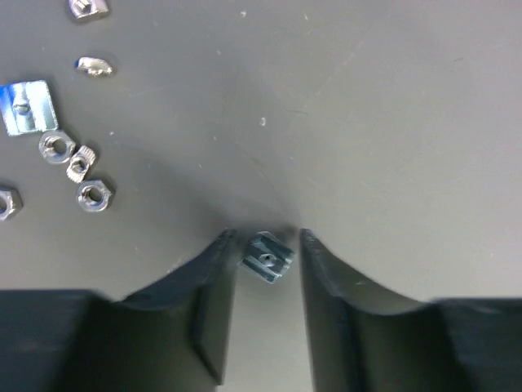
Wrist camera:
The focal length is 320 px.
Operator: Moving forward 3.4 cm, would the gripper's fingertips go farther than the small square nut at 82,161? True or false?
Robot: true
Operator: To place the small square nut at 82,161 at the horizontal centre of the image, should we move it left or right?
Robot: right
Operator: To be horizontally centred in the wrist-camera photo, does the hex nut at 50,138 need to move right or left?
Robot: right
